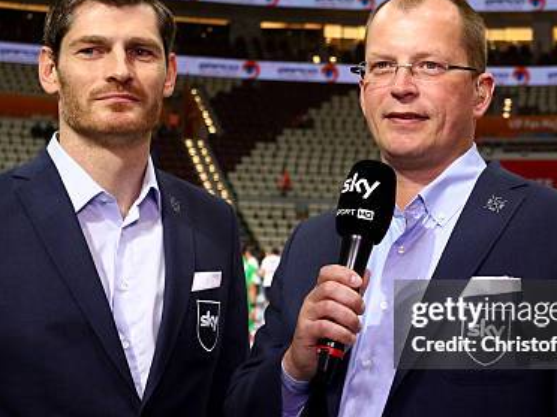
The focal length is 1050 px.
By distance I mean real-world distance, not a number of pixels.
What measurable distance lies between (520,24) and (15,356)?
41.0m

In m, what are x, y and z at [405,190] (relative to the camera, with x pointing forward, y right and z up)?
(2.64, 0.32, 0.05)

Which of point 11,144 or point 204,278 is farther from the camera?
point 11,144

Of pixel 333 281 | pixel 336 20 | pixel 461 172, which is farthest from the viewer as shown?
pixel 336 20

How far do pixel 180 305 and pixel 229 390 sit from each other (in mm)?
265

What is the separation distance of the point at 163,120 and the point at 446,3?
115 feet

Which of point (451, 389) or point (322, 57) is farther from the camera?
point (322, 57)

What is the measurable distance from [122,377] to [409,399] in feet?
2.50

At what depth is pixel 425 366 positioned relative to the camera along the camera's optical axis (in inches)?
93.6

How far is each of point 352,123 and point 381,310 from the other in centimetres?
3645

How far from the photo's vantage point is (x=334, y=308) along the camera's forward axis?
2196mm

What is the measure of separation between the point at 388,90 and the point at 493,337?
2.13 feet

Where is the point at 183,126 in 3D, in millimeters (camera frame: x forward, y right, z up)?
(37416, -3353, 2907)

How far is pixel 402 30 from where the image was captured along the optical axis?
2.55 metres

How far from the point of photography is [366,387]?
2.48m

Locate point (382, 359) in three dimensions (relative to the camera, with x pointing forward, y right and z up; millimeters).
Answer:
(2479, 246, -357)

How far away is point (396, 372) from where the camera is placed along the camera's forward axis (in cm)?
240

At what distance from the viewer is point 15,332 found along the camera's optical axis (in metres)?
2.66

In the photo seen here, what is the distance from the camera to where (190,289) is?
114 inches

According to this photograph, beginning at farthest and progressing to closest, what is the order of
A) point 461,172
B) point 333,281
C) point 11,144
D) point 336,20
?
1. point 336,20
2. point 11,144
3. point 461,172
4. point 333,281

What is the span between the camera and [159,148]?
113ft

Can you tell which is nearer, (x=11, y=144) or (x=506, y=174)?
(x=506, y=174)

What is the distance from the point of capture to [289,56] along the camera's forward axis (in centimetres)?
3858
